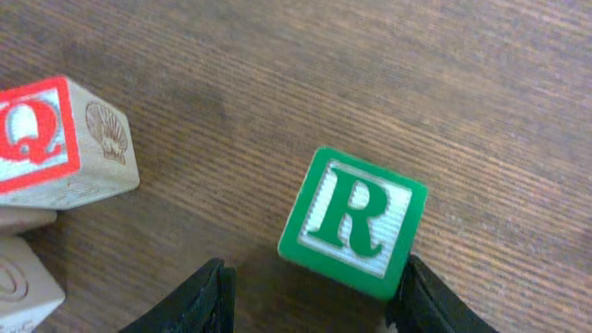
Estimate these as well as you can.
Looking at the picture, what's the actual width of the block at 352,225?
3.2 cm

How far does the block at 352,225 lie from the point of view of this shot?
7.9 cm

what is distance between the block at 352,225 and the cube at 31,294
10.1 cm

